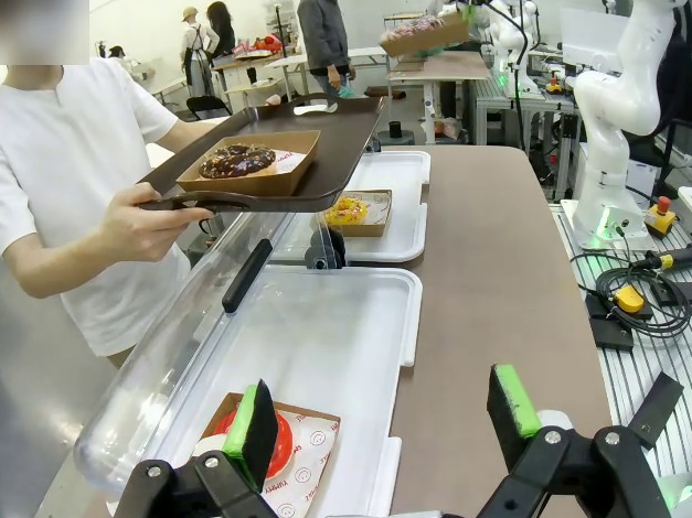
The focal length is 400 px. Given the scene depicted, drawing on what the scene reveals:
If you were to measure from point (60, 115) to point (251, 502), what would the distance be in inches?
25.65

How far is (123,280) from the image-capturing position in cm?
65.3

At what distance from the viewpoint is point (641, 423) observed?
46.2 cm

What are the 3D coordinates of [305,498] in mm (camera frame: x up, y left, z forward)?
(-242, 41, 352)

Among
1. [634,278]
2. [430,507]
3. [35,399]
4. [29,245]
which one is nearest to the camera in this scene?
[430,507]

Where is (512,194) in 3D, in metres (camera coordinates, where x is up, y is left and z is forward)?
(0.139, -0.357, 0.799)

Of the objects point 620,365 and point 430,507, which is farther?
point 620,365

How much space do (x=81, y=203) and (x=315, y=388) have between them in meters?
0.458

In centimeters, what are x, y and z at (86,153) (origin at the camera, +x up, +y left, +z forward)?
(17.3, 42.0, 53.7)

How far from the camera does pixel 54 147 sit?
18.94 inches

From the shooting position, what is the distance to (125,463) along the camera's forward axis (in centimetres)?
25.1

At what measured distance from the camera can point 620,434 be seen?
0.081 metres

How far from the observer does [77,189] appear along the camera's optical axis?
52.4 centimetres

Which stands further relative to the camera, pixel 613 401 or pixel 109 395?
pixel 613 401

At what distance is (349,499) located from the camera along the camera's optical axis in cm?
34.7

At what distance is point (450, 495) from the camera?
343 mm

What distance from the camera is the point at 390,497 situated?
33.3cm

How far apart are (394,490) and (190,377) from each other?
0.763ft

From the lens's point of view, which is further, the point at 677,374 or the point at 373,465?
the point at 677,374

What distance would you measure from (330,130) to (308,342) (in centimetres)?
34.1

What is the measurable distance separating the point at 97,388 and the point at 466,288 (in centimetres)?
181.2

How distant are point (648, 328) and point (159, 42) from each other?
16.686 ft

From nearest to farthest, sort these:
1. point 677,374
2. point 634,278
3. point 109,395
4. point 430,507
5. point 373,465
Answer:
point 109,395 < point 430,507 < point 373,465 < point 677,374 < point 634,278
